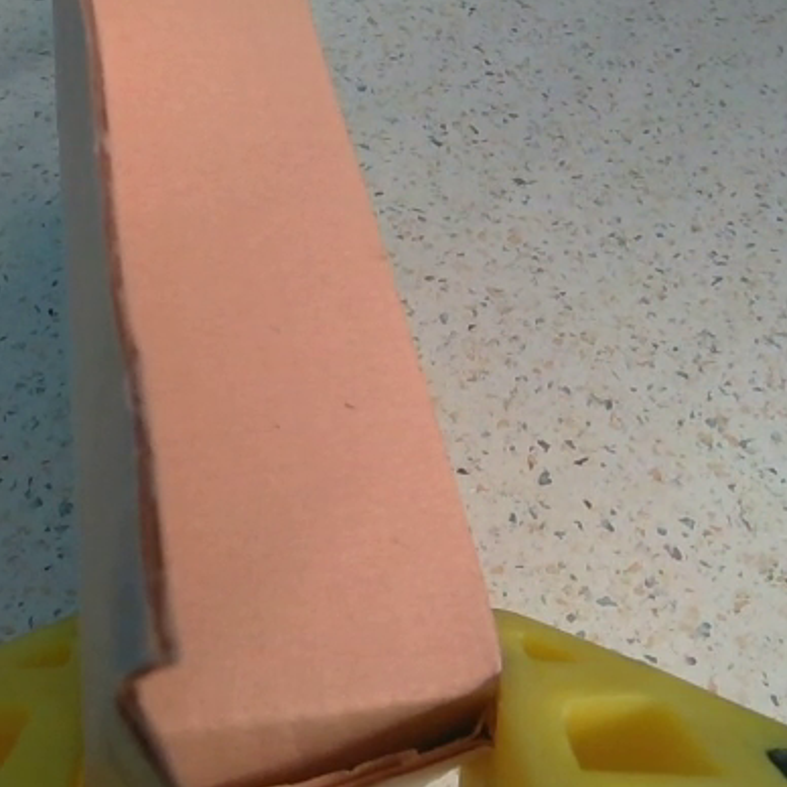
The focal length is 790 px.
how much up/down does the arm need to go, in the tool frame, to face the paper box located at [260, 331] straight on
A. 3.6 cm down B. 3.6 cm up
B

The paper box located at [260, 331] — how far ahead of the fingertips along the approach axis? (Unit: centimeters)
1.4 cm.

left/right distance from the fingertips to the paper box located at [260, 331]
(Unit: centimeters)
0.4 cm left.

